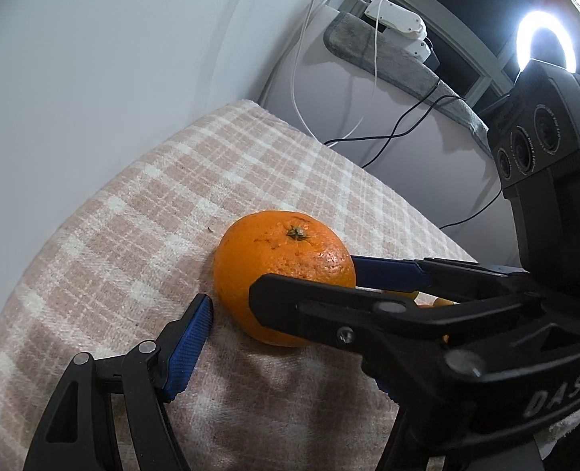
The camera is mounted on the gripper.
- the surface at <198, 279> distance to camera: 12.6 cm
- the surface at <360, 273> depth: 14.3 cm
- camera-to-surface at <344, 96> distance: 39.0 cm
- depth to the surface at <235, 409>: 9.2 cm
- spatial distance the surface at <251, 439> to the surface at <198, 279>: 8.9 cm
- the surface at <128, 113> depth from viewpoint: 11.1 cm
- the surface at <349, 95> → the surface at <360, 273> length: 37.4 cm
